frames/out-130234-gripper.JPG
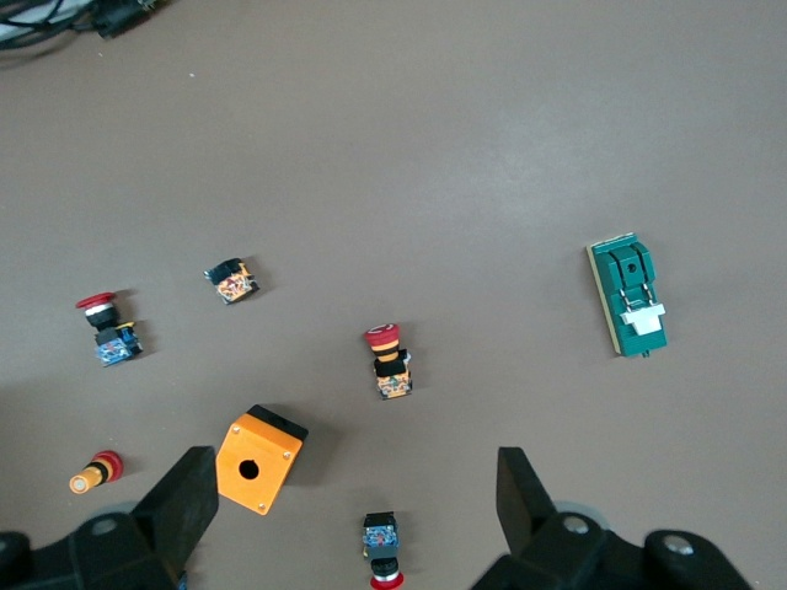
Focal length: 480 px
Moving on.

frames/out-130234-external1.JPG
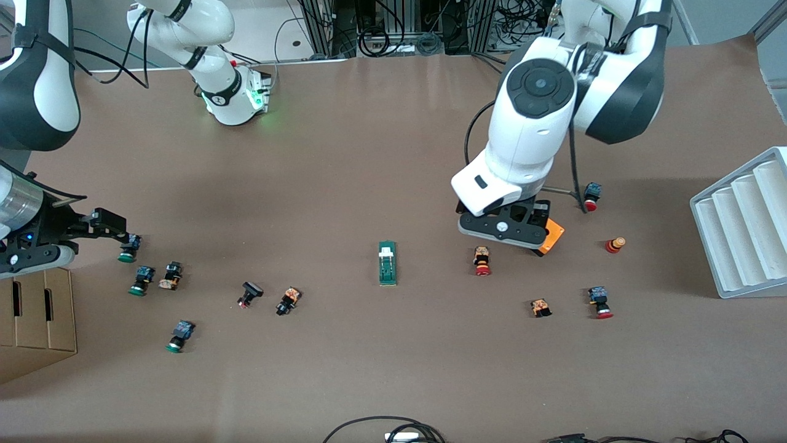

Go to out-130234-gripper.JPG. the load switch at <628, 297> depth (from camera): 0.469 m
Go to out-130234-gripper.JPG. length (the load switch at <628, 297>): 0.124 m
